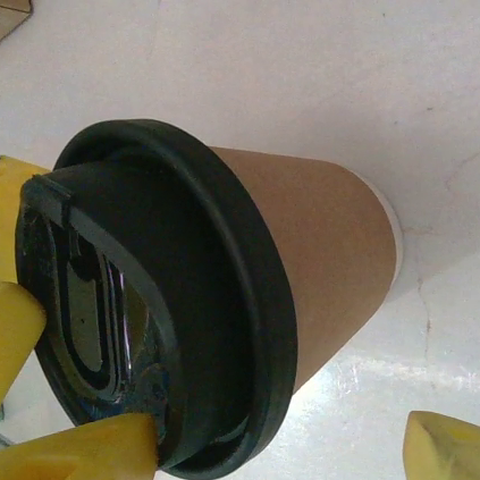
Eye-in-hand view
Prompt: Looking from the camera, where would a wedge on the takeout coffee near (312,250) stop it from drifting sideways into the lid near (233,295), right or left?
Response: left

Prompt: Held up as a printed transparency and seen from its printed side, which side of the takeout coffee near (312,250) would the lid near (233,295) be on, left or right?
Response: left

